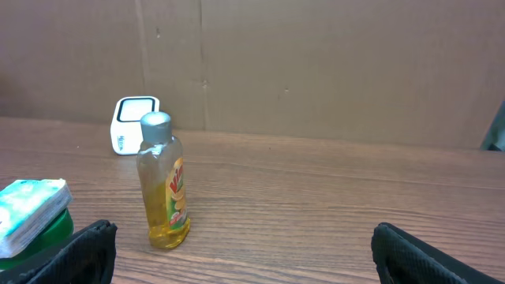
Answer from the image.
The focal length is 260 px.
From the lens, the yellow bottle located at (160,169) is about 10.8 inches away.
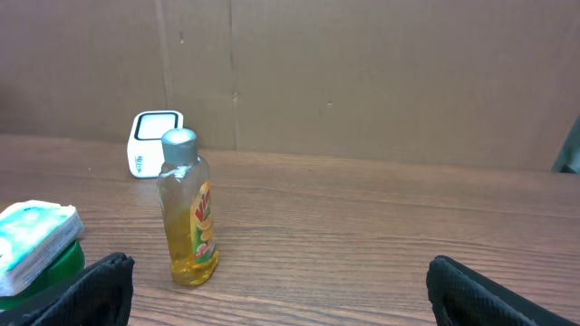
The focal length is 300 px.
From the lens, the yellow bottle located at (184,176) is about 10.7 inches away.
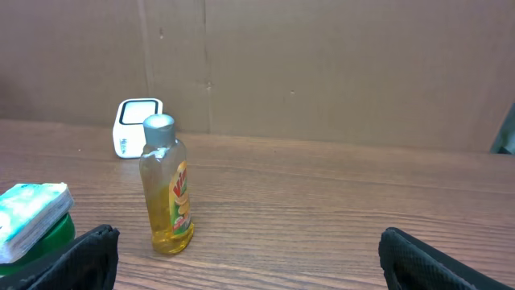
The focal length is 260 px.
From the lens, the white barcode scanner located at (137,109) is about 21.5 inches away.
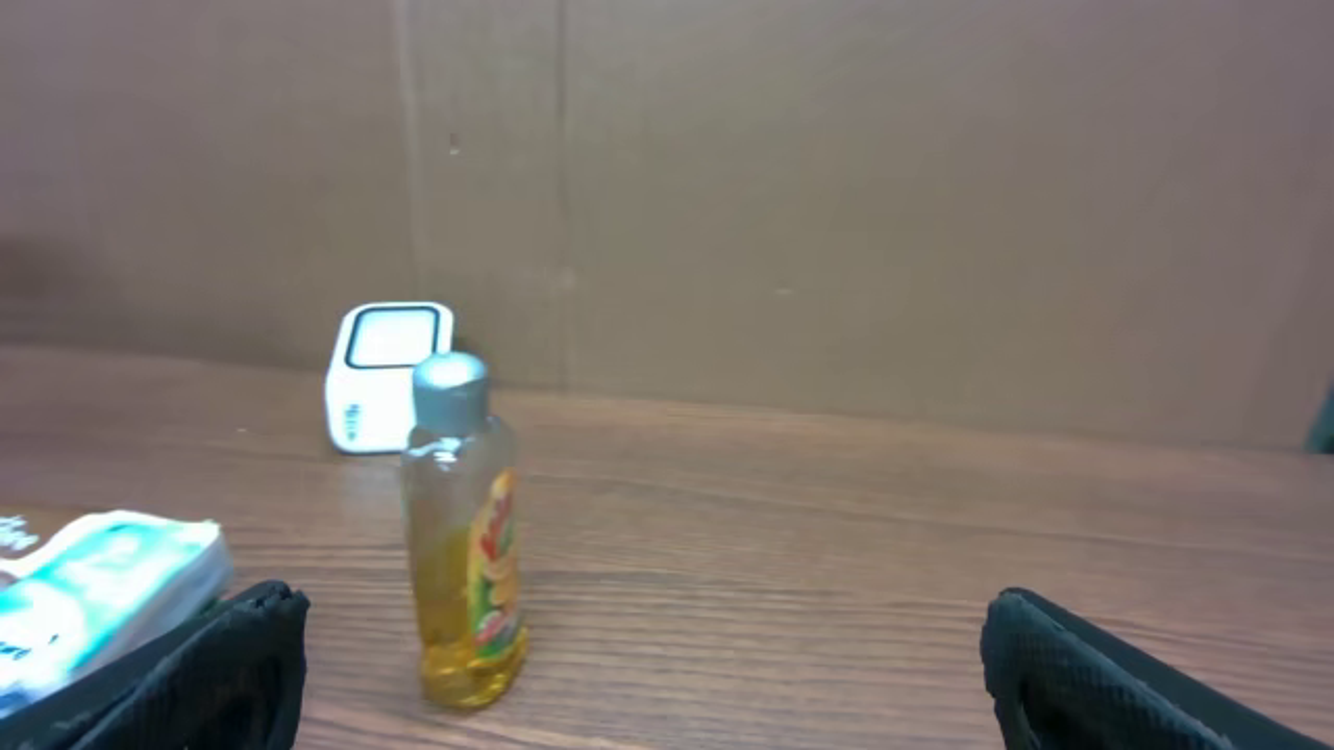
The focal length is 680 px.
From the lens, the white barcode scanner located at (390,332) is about 22.1 inches away.
